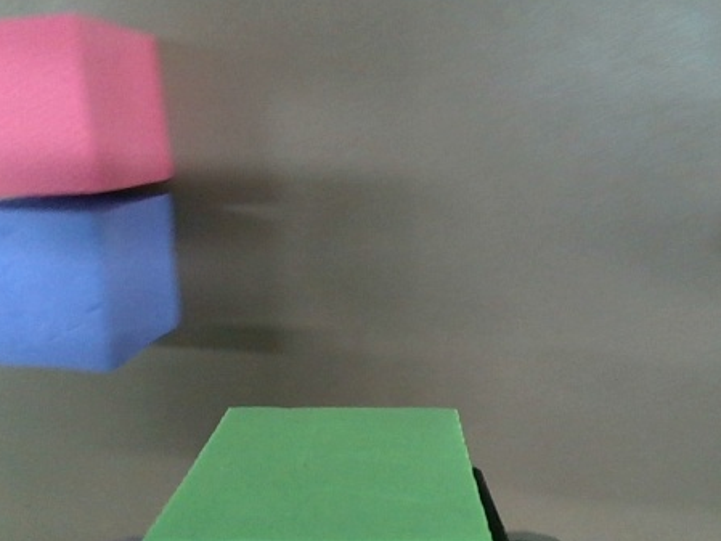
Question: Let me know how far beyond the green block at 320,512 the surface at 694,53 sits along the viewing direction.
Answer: Around 0.110 metres

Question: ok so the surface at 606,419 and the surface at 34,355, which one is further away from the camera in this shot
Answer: The surface at 606,419

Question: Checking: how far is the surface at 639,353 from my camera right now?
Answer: Around 0.258 metres

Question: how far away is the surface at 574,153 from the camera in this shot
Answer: Around 0.242 metres

